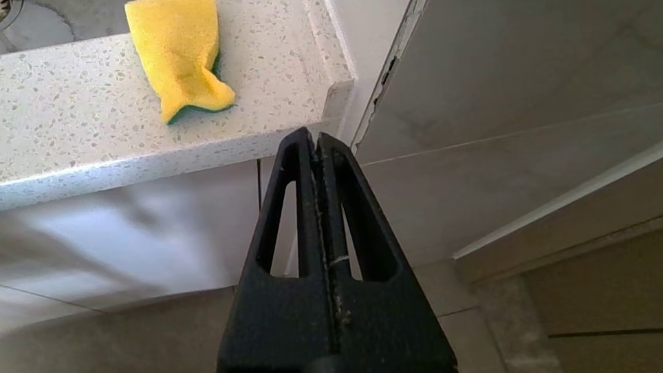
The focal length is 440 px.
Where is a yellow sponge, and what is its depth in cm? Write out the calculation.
Pixel: (170, 18)
Edge pixels: (141, 63), (218, 44)
Span in pixels = √((218 − 141)² + (63 − 44)²) = 79 px
True span ≈ 4.9 cm
Depth = focal length × true span / span in pixels = 440 × 4.9 / 79 = 27.3 cm
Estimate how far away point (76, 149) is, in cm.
26.0
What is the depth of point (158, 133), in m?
0.265
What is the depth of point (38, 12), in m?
0.601
